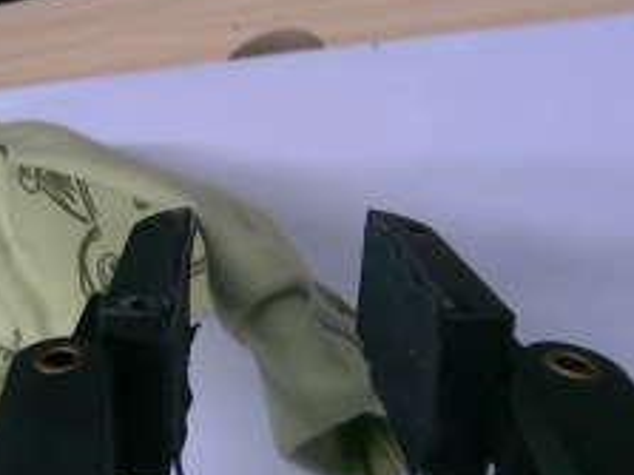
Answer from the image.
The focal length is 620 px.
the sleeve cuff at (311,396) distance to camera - 106 millimeters
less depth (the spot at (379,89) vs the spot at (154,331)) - the spot at (154,331)
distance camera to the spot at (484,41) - 212 millimeters
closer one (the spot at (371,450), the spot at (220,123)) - the spot at (371,450)
